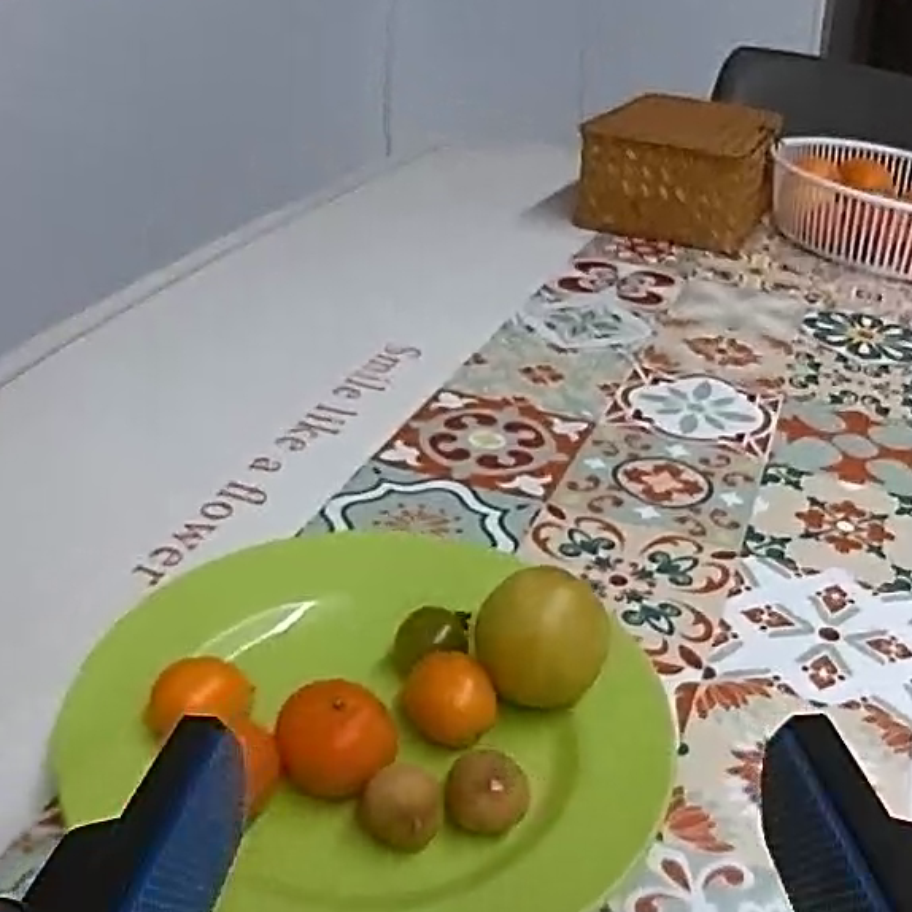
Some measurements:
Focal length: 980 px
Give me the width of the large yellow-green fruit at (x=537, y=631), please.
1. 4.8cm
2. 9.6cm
1
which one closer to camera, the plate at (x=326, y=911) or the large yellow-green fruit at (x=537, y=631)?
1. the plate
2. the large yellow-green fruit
1
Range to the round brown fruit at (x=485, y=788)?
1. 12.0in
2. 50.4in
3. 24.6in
1
